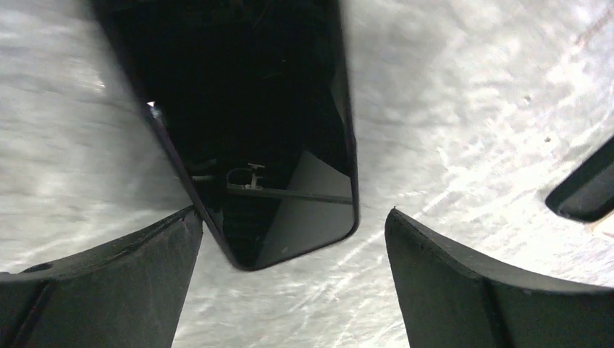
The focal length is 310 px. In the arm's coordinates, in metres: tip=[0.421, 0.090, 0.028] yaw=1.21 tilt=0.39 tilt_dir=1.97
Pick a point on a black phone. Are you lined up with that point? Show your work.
Black phone: at (237, 69)
Spot straight below the gripper: (288, 200)
Error right in the image: about -0.018 m
Error up in the image: about 0.067 m
Image right, in the arm's axes = (cos(yaw), sin(yaw)) = (cos(1.21), sin(1.21)) = (0.353, 0.936)
Image up, in the arm's axes = (-sin(yaw), cos(yaw)) = (-0.936, 0.353)
Move = error right * image right + error up * image up = -0.018 * (0.353, 0.936) + 0.067 * (-0.936, 0.353) = (-0.069, 0.007) m
New position = tip + move = (0.421, 0.090) + (-0.069, 0.007) = (0.352, 0.097) m
Distance to move = sqrt((-0.069)^2 + 0.007^2) = 0.069 m
Lined up (within 0.02 m)? 0.069 >= 0.02, so no
